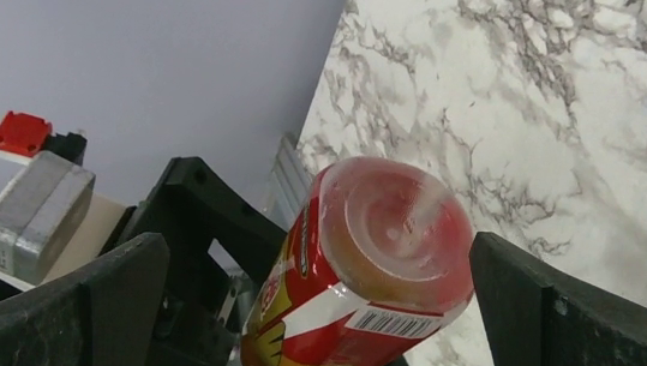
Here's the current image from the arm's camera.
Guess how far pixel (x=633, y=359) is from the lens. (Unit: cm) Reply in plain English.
Relative to the camera, pixel (x=633, y=359) sits at a depth of 6.8 cm.

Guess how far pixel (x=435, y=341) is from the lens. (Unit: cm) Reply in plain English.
Relative to the camera, pixel (x=435, y=341) sits at a depth of 47.1 cm.

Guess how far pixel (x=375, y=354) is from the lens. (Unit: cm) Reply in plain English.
Relative to the camera, pixel (x=375, y=354) sits at a depth of 20.6 cm.

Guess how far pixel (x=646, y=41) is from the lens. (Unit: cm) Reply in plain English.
Relative to the camera, pixel (x=646, y=41) sits at a depth of 30.3 cm.

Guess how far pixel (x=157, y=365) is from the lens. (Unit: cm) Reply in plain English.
Relative to the camera, pixel (x=157, y=365) sits at a depth of 22.8 cm.

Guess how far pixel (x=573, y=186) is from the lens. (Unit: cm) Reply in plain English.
Relative to the camera, pixel (x=573, y=186) sits at a depth of 34.6 cm.

